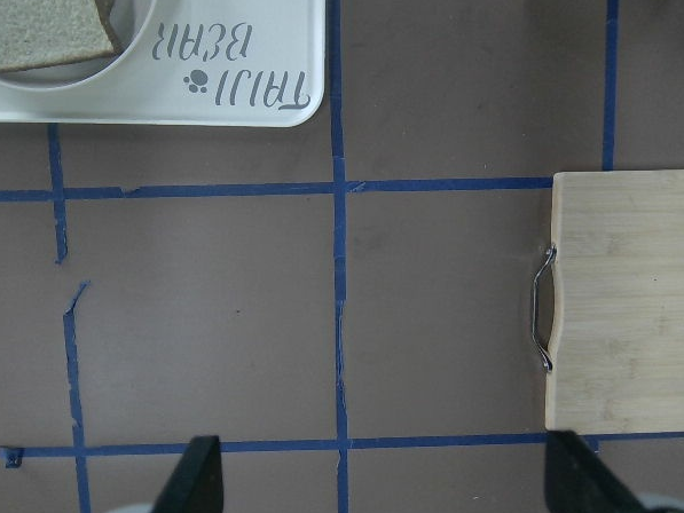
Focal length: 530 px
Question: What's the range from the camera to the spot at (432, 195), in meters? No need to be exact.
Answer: About 0.47 m

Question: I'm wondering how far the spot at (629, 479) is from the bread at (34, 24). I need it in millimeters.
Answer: About 657 mm

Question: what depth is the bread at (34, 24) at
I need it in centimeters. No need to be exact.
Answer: About 41 cm

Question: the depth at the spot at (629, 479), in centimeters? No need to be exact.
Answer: About 51 cm

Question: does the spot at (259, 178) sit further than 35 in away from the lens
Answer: No

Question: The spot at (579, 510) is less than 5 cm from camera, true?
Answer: No

